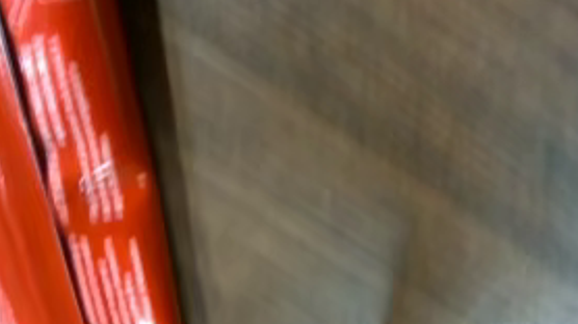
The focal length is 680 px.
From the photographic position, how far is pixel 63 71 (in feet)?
0.246

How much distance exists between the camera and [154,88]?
0.271 ft

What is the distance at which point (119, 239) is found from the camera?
85 mm

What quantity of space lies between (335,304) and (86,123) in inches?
1.60

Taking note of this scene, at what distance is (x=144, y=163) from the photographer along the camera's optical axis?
0.083 m

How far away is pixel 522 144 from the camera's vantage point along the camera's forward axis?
79mm

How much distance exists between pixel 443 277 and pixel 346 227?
1.4cm

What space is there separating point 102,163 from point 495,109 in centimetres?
4.6

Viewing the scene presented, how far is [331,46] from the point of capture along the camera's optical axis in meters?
0.077

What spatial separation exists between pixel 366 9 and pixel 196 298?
47mm

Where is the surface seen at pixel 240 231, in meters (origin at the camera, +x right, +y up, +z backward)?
(-0.007, -0.009, -0.089)

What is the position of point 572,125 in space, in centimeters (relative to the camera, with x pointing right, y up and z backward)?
(3.2, 0.4, -7.7)

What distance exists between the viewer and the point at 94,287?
8.8 cm

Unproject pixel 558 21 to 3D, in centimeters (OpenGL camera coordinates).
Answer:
(2.8, 1.5, -7.3)

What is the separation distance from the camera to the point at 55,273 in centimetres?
8.8

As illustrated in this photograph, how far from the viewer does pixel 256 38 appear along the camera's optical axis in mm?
78
